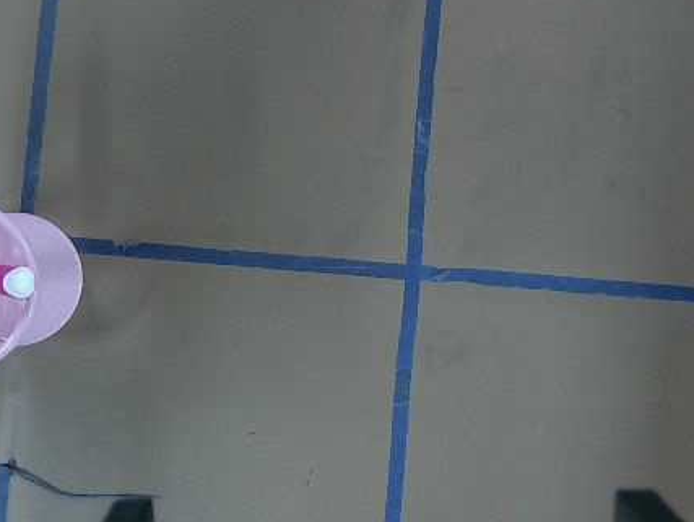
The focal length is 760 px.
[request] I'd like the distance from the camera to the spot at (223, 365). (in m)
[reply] 0.479m
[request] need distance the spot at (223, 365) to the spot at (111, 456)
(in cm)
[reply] 9.0cm
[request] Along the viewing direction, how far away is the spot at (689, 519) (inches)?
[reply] 19.8in
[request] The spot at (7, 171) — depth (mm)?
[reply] 468mm
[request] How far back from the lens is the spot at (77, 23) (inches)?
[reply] 18.5in
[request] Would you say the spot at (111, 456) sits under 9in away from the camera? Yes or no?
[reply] no
